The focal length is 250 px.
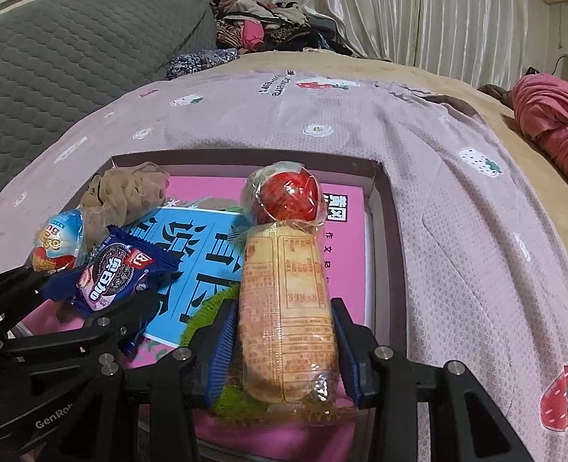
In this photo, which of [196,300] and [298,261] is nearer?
[298,261]

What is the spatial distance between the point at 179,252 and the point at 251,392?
0.404 feet

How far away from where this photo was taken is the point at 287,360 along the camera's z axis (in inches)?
3.19

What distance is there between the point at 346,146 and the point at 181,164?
0.178 m

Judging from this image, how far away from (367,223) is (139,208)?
186mm

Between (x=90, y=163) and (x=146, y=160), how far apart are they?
15.9cm

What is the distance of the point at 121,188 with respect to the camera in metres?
0.174

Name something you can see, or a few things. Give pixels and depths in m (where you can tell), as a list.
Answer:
- long orange cracker pack (288,315): 0.093 m
- grey quilted headboard (53,48)
- pink strawberry-print blanket (469,241): 0.167 m

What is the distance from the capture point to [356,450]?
0.272 feet

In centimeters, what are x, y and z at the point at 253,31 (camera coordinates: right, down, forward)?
(-18.5, -122.4, 117.6)

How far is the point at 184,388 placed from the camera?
58mm

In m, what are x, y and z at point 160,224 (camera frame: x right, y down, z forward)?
(-0.106, -0.007, 0.199)

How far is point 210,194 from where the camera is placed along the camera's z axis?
0.221 meters

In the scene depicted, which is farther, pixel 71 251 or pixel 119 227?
pixel 119 227

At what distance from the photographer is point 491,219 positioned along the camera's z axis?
180mm

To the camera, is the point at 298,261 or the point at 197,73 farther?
the point at 197,73

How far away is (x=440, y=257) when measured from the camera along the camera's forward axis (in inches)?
6.21

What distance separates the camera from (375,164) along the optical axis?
20.1 centimetres
